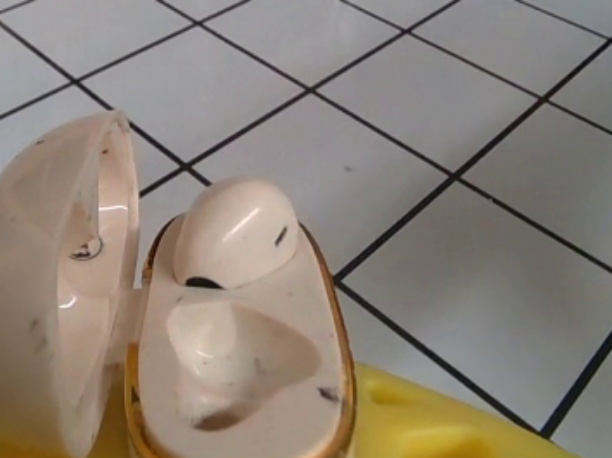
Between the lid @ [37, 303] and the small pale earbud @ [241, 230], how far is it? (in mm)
27
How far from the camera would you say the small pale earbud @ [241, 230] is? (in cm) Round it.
8
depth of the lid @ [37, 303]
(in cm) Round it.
7
